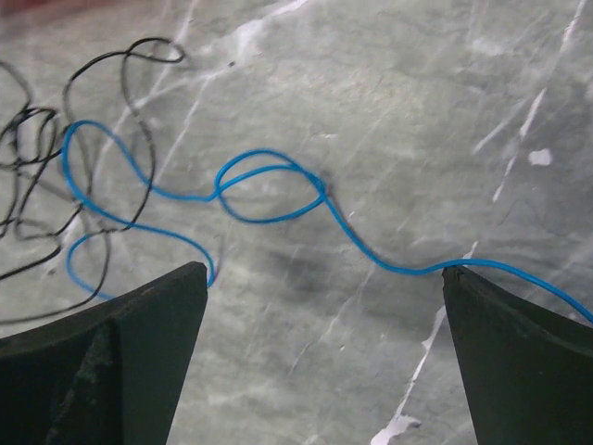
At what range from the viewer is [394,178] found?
0.503 feet

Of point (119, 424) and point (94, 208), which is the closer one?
point (119, 424)

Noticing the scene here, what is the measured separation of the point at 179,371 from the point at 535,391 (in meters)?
0.099

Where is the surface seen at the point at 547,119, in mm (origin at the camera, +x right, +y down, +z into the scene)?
(86, -36, 130)

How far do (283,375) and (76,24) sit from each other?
0.187m

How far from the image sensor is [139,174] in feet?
0.645

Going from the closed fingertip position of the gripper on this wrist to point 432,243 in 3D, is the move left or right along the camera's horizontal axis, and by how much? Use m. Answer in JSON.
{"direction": "right", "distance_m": 0.043}

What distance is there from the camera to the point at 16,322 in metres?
0.251

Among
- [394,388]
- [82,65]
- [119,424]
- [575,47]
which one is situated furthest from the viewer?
[82,65]

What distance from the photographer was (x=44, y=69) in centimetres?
20.4

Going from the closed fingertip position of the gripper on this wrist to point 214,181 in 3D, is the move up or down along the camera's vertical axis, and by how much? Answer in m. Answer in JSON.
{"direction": "up", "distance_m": 0.036}

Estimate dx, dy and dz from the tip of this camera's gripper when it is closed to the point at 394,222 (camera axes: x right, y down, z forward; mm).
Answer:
(29, -18, 8)

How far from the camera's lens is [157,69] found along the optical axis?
18.1cm

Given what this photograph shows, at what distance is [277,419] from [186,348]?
0.089 metres

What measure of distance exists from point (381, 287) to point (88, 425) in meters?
0.112

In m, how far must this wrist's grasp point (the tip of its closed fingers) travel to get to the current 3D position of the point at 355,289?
0.027

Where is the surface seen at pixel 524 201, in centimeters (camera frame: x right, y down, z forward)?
(8.3, -0.8, 13.7)

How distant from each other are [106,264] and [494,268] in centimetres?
18.6

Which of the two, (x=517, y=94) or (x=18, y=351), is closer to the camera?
(x=18, y=351)

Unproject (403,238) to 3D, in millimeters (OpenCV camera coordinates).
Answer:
(43, 6, 157)

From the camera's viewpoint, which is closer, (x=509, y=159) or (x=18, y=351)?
(x=18, y=351)

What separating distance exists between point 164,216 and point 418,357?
13.2cm

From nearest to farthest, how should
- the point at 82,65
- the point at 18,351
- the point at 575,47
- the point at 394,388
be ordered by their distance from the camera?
the point at 18,351
the point at 575,47
the point at 394,388
the point at 82,65

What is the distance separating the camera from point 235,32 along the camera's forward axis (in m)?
0.165

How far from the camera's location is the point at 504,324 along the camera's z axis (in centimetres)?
8.9

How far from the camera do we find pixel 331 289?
0.173 m

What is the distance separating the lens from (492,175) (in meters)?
0.140
